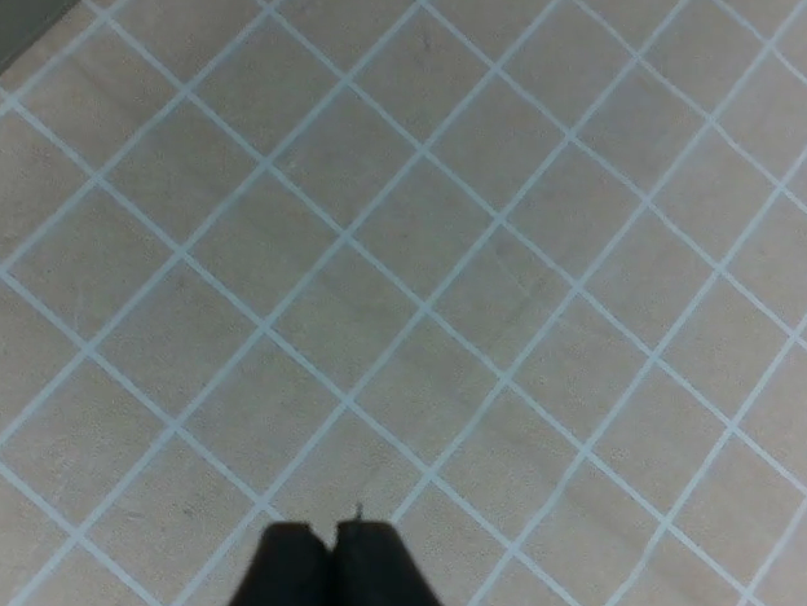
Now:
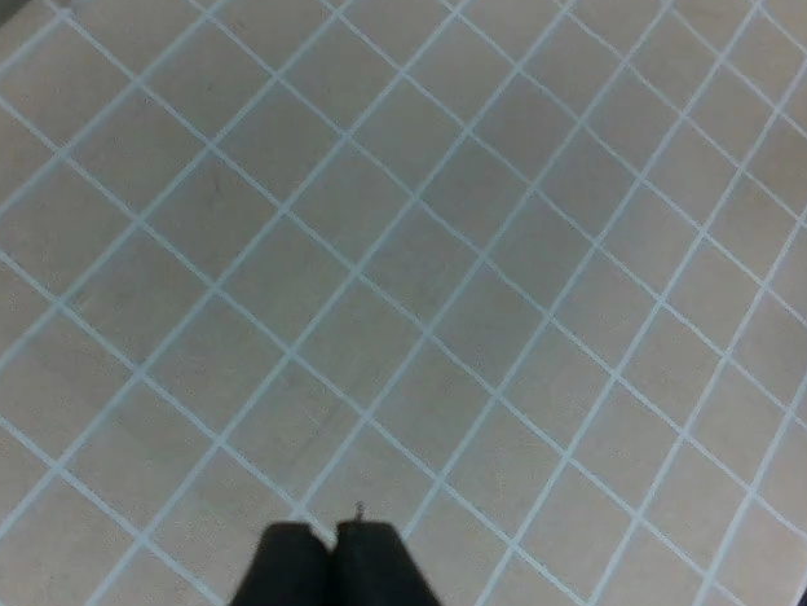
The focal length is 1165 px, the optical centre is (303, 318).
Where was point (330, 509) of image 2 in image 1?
[538, 380]
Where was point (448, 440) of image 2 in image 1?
[664, 315]
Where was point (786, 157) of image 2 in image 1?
out of view
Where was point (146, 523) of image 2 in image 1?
[351, 386]
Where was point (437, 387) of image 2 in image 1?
[654, 259]
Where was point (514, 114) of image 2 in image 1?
out of view
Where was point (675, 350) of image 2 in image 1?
out of view
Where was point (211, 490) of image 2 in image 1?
[417, 355]
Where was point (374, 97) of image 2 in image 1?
out of view
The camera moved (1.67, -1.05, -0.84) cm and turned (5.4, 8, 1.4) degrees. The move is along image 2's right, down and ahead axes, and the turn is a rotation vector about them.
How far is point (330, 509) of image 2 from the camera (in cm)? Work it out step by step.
Match in image 1: (538, 380)
Lens distortion: small
Corrected for the turn = (538, 380) rotated by (-5.4, -8, -1.4) degrees = (376, 485)
Shift in x = 376 - 330 = 46 px
Pixels from centre = 376 - 303 = 73 px
Depth = (focal length × move right - pixels from centre × move ahead) / shift = (1165 × 1.67 - 73 × (-0.84)) / 46 = (1945.55 - (-61.32)) / 46 = 2006.87 / 46 = 43.6 cm
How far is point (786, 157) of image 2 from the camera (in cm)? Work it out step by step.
Match in image 1: out of view, so can't triangulate
Depth ≈ 59.8 cm
